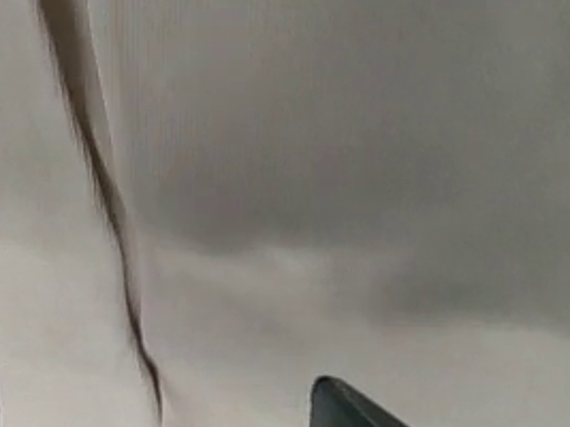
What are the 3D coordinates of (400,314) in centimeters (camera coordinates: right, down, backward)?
(2.2, 2.0, -16.8)

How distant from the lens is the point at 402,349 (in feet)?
0.573

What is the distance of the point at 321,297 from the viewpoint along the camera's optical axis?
16.9cm

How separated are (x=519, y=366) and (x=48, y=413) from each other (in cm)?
11.8

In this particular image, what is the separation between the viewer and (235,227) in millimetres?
161

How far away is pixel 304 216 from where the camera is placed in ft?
0.515

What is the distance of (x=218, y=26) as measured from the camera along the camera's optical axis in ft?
0.444

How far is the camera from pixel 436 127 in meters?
0.141

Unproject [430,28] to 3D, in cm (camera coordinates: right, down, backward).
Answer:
(2.1, -2.7, -13.1)

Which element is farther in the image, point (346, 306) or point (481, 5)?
point (346, 306)

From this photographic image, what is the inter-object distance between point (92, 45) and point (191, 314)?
64 millimetres

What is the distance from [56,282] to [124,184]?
3.5 cm

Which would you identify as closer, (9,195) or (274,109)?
(274,109)

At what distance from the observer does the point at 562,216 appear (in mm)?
148

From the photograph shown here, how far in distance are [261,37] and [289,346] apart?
0.236 ft

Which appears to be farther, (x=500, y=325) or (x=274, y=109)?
(x=500, y=325)

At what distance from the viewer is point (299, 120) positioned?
144 mm

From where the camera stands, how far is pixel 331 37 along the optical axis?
0.134 m

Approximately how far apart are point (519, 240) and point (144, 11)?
75 mm

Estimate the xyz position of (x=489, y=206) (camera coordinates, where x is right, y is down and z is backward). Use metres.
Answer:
(0.034, -0.001, -0.149)

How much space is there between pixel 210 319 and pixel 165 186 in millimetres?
35
